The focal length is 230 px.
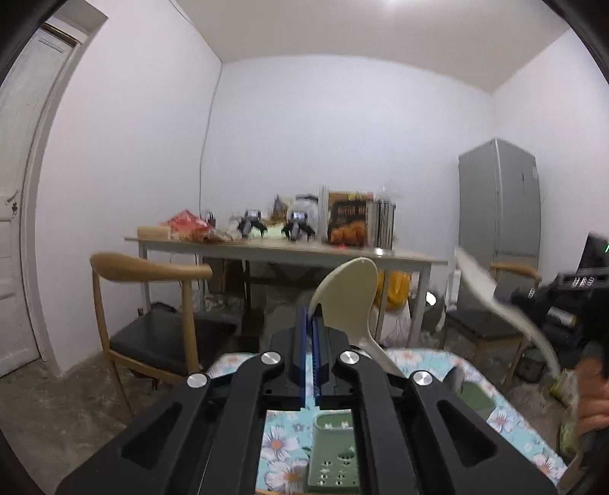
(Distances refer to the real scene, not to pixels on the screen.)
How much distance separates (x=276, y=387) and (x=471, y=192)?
2.21 meters

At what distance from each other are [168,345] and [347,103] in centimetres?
231.5

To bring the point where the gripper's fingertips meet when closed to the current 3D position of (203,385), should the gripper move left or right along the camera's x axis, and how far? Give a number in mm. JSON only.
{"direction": "left", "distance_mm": 33}

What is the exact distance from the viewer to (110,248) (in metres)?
1.11

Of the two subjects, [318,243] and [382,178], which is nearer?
[318,243]

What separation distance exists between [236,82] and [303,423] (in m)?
2.83

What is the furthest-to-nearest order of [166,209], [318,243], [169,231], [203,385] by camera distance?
[166,209] → [318,243] → [169,231] → [203,385]

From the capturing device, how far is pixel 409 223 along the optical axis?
1917 mm

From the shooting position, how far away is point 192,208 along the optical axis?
205.8 cm

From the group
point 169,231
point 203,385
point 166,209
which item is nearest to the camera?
point 203,385

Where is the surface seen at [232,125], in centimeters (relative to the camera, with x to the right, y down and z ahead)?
(-73.2, -131.7, 201.4)

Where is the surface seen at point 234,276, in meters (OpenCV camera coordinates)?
(-0.526, 0.148, 1.674)

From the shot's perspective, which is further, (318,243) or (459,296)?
(459,296)

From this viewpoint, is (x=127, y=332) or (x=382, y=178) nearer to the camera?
(x=127, y=332)

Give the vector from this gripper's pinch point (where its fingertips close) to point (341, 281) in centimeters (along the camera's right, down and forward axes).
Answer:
(2.2, -2.0, 0.7)

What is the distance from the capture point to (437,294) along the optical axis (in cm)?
164.5

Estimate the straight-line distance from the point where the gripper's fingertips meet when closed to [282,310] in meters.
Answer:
1.01

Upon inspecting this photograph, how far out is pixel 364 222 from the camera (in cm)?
89.2

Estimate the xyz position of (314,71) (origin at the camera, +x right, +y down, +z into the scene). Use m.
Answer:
(0.091, -1.907, 1.867)

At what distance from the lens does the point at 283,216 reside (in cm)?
164.5

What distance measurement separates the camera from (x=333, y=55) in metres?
1.82

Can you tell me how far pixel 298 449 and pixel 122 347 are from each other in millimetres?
628

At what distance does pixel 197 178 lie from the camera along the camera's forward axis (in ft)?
6.83

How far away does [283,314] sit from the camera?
1111mm

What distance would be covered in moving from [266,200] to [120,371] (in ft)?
5.78

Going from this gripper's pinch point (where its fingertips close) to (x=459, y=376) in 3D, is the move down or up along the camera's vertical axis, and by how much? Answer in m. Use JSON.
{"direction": "down", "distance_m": 0.085}

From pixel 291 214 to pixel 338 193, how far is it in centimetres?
89.9
